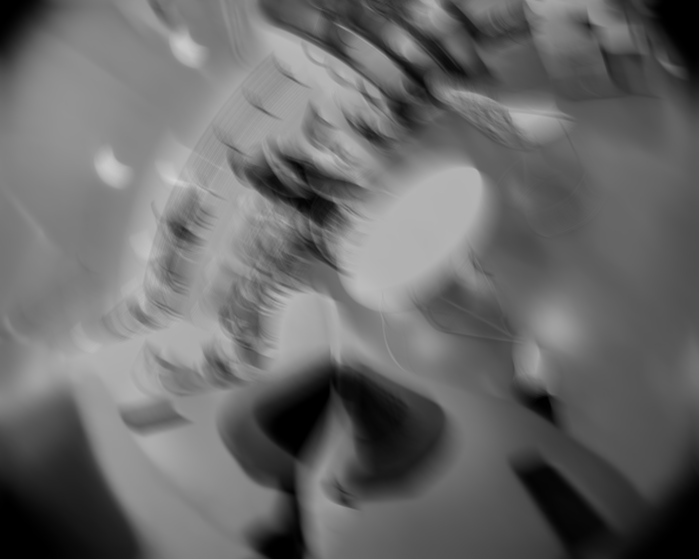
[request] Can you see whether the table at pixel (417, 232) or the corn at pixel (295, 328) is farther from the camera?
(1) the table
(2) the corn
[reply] (1)
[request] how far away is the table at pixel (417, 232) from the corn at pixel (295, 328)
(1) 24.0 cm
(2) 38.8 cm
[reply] (2)
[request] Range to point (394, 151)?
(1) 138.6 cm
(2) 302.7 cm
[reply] (2)
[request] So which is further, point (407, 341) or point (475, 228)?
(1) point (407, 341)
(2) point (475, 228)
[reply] (1)
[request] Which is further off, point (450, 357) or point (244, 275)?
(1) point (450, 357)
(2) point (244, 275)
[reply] (2)
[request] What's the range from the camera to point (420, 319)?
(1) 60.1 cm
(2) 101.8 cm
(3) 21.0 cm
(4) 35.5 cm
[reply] (2)
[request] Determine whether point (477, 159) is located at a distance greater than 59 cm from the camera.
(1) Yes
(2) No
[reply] (1)
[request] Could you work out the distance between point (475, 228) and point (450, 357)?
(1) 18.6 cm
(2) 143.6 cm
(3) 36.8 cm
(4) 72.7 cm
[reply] (4)
